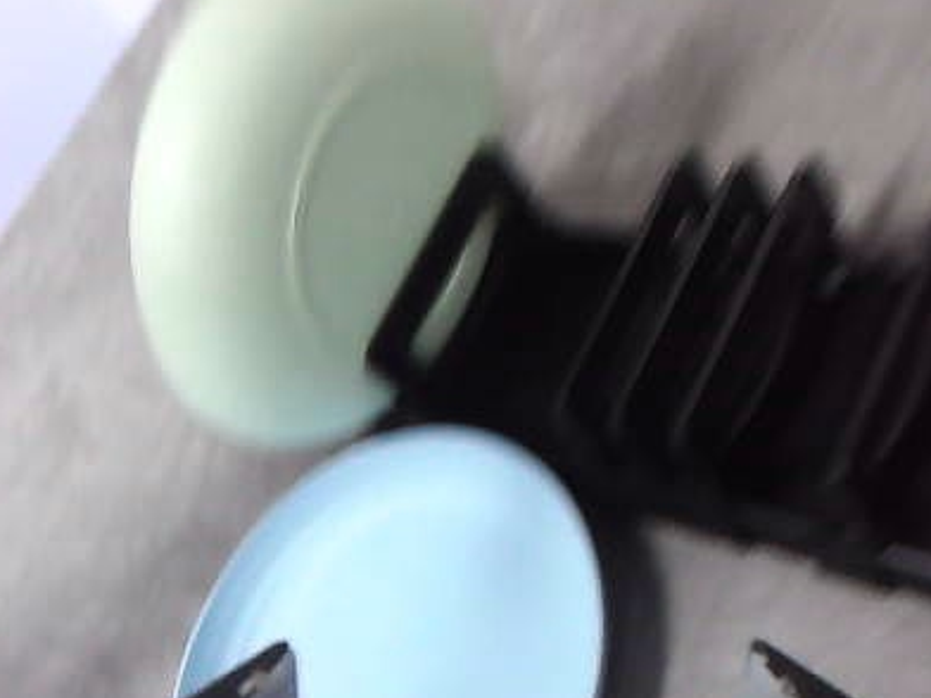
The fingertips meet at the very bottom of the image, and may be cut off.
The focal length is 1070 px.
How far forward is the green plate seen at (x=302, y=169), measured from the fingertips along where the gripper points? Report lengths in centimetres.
24.1
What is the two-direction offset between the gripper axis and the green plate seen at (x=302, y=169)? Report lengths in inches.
2.8 left, 1.4 up
